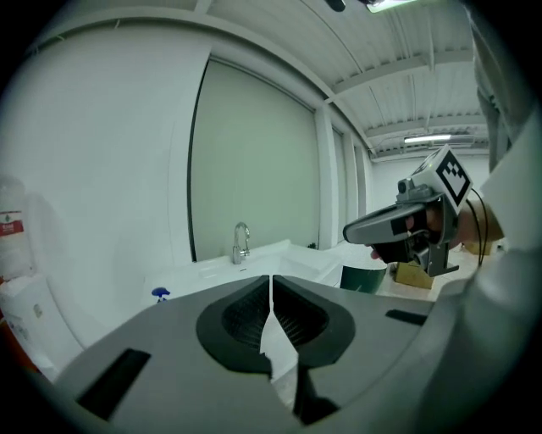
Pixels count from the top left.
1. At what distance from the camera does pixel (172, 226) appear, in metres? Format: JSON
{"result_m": 0.560}
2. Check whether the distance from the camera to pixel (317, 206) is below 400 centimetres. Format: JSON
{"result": true}
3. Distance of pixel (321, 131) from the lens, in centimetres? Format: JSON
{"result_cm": 155.6}
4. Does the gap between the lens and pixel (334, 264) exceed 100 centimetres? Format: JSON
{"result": false}
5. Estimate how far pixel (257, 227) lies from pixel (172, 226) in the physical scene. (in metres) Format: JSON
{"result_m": 0.628}
